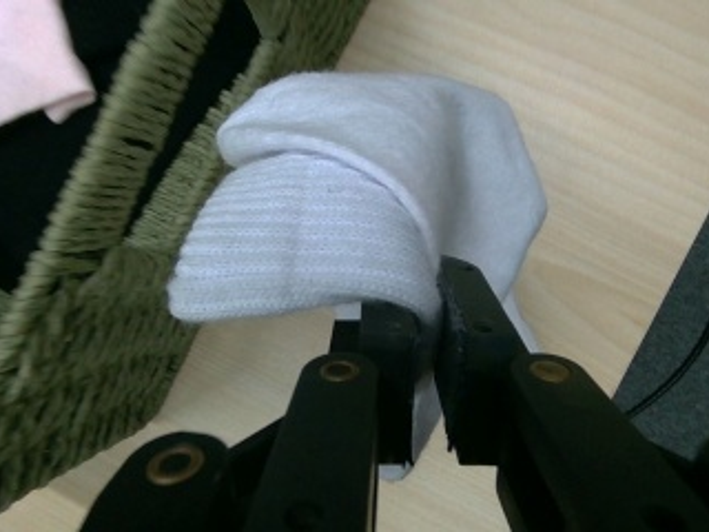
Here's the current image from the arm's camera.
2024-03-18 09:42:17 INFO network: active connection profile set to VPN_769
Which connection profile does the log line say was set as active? The active connection profile was set to VPN_769.
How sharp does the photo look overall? Slightly soft and grainy
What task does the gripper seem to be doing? It seems to be picking up or moving a piece of soft, pale clothing beside a container.
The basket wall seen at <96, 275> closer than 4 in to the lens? nope
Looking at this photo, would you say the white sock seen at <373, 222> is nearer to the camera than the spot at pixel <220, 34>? yep
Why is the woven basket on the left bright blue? The woven basket isn't blue; it is green.
